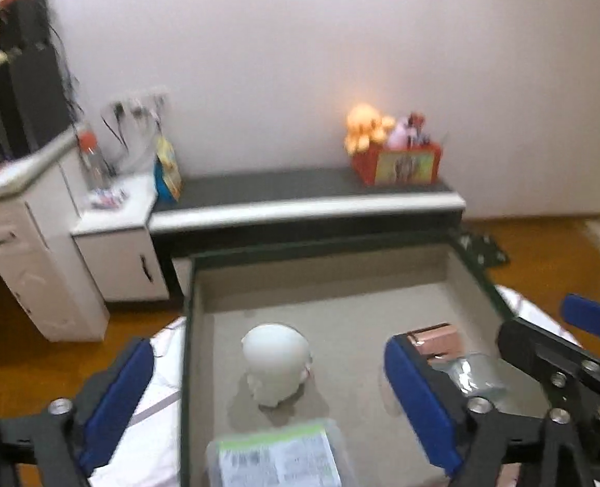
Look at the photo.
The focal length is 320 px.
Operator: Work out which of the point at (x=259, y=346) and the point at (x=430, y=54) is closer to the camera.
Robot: the point at (x=259, y=346)
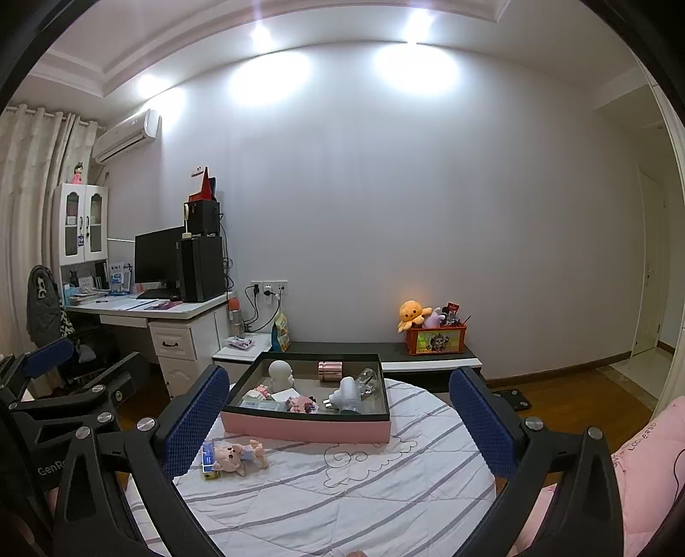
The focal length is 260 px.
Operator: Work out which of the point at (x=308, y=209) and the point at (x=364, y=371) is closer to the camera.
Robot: the point at (x=364, y=371)
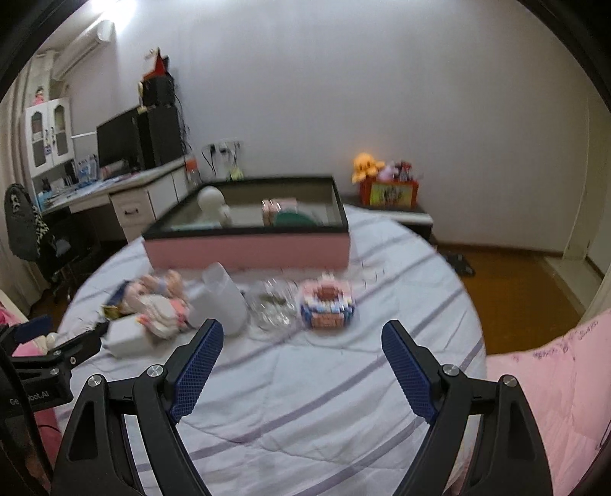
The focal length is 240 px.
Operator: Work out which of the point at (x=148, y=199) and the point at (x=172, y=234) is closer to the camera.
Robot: the point at (x=172, y=234)
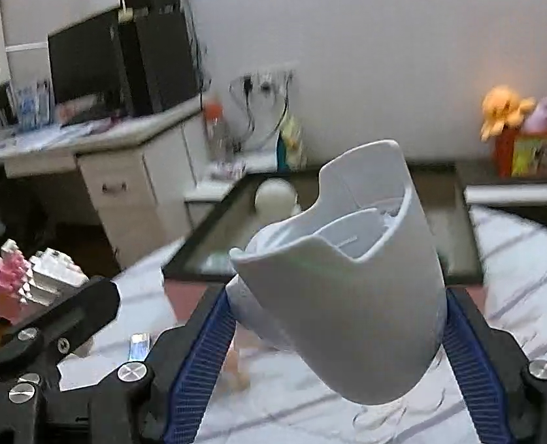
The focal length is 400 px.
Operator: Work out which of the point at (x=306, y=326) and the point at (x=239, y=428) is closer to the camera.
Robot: the point at (x=306, y=326)
